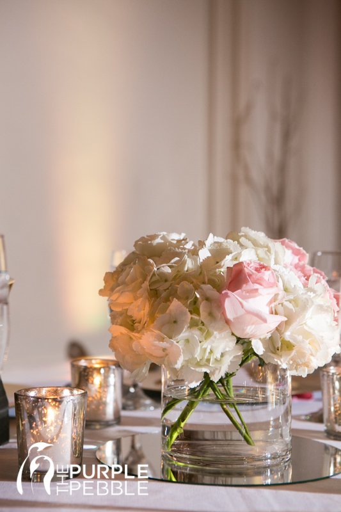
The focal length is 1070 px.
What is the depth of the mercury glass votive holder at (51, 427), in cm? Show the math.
Edge pixels: (42, 387), (42, 481)
Real size ≈ 8.6 cm
Size in pixels = 481 - 387 = 94 px
Depth = focal length × real size / size in pixels = 1070 × 8.6 / 94 = 97.9 cm
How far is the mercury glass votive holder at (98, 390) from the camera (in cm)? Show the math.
Edge pixels: (95, 357), (95, 429)
Real size ≈ 8.1 cm
Size in pixels = 429 - 357 = 72 px
Depth = focal length × real size / size in pixels = 1070 × 8.1 / 72 = 120.4 cm
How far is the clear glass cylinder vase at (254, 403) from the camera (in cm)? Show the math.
Edge pixels: (161, 419), (290, 419)
Real size ≈ 12.3 cm
Size in pixels = 290 - 161 = 129 px
Depth = focal length × real size / size in pixels = 1070 × 12.3 / 129 = 102.0 cm
